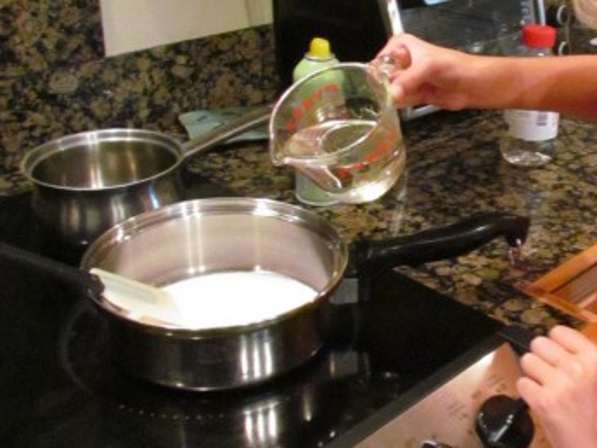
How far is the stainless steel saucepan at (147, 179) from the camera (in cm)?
89.9
